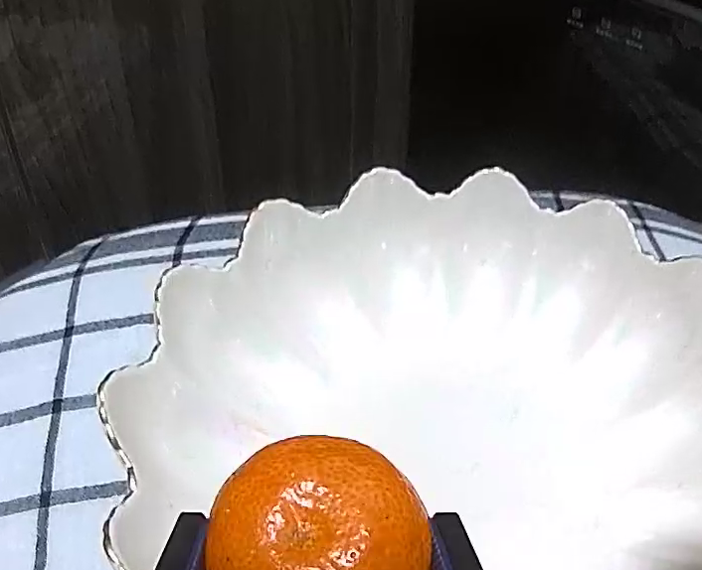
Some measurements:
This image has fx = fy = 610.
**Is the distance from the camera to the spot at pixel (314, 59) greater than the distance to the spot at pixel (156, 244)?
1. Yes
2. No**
1

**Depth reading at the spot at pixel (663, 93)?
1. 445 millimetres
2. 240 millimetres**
1

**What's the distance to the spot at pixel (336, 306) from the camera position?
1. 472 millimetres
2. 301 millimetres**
2

